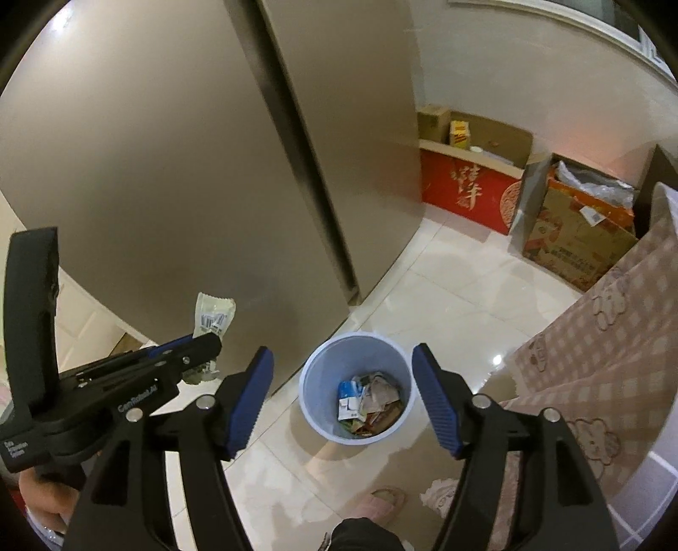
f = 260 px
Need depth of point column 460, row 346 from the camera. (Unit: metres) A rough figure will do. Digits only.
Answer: 0.74
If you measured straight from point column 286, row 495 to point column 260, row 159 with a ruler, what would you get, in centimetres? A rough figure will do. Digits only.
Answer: 85
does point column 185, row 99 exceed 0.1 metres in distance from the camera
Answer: yes
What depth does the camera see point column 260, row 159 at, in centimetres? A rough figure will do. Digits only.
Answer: 37
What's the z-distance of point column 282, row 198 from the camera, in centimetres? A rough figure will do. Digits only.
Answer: 45
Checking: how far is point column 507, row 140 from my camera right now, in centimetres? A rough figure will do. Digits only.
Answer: 78
